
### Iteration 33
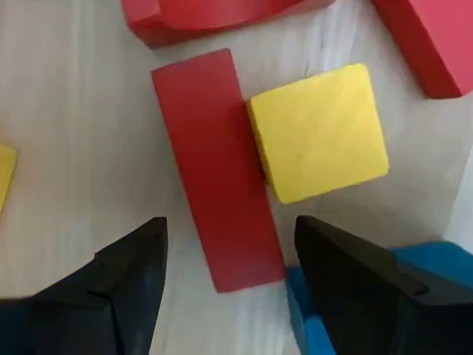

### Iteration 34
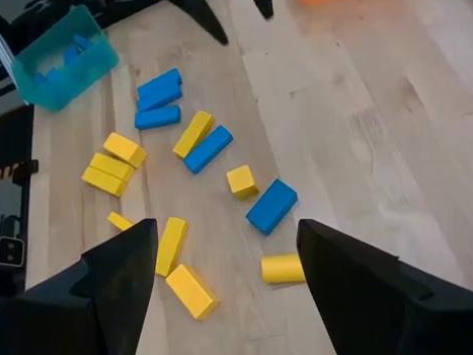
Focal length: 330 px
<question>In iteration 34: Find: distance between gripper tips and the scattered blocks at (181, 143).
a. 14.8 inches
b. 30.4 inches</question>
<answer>a</answer>
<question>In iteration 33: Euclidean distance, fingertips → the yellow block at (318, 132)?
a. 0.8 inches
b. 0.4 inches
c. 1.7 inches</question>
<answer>c</answer>
